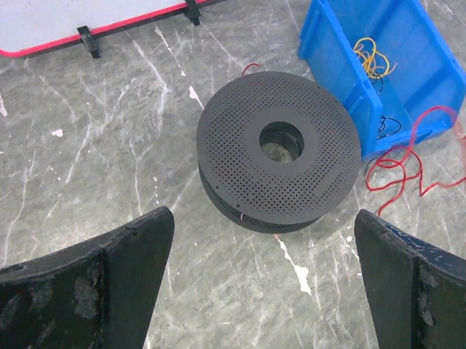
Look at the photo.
Farther from the gripper's fingertips: the whiteboard located at <22, 27> or the perforated black plastic spool located at <282, 194>?
(A) the perforated black plastic spool
(B) the whiteboard
Answer: B
When the blue bin located at <427, 83> is moved to the whiteboard located at <22, 27>, does it go right or left in the photo?
(A) right
(B) left
Answer: B
Using the perforated black plastic spool located at <282, 194> as the anchor, which vertical direction in the image is the blue bin located at <427, 83>? Pick up or down.
(A) up
(B) down
Answer: A
